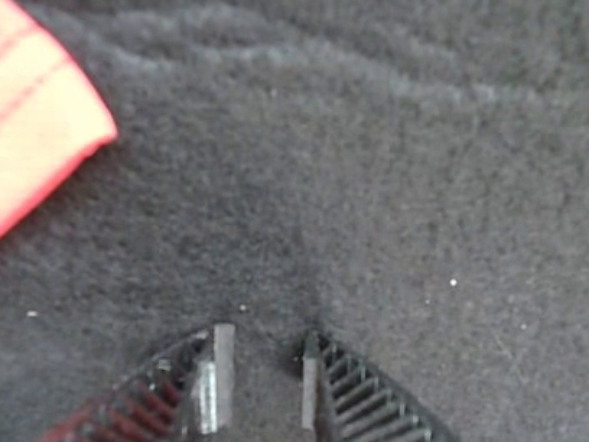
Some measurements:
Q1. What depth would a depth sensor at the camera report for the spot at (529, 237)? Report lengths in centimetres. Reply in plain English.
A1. The distance between the lens and the spot at (529, 237) is 14.9 centimeters.

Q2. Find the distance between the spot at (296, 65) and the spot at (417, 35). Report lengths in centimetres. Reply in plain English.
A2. As the crow flies, the spot at (296, 65) to the spot at (417, 35) is 2.5 centimeters.

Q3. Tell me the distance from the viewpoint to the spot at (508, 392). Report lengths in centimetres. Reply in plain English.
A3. Seen from the camera, the spot at (508, 392) lies at a depth of 16.3 centimeters.

